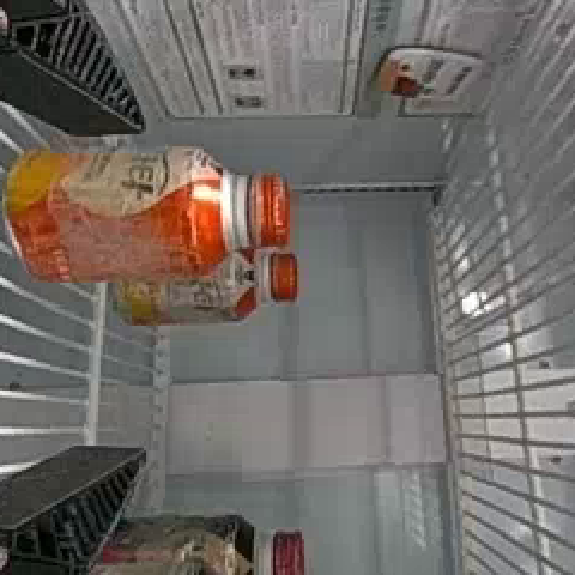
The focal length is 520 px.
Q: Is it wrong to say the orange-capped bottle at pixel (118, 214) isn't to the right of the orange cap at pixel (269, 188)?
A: no
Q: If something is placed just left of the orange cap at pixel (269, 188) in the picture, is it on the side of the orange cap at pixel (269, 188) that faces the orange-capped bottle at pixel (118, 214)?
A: yes
